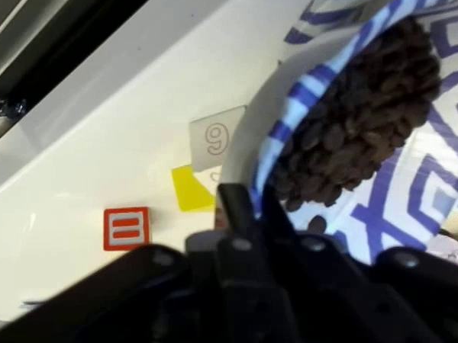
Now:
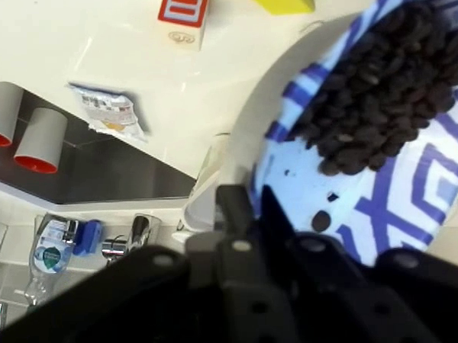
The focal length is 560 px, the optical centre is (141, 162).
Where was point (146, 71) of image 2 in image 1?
hidden
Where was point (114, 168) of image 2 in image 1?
hidden
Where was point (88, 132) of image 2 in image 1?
hidden
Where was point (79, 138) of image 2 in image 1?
hidden
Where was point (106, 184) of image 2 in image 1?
out of view
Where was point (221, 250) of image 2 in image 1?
on the gripper
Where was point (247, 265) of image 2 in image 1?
on the gripper
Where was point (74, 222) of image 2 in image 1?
out of view
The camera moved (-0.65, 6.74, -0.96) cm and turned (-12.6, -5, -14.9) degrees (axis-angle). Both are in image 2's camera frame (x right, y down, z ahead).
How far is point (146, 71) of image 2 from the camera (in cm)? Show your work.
Same point in image 1: hidden, so can't triangulate
Estimated depth ~ 50.0 cm
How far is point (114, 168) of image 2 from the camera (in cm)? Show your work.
Same point in image 1: hidden, so can't triangulate
Estimated depth ~ 115.9 cm
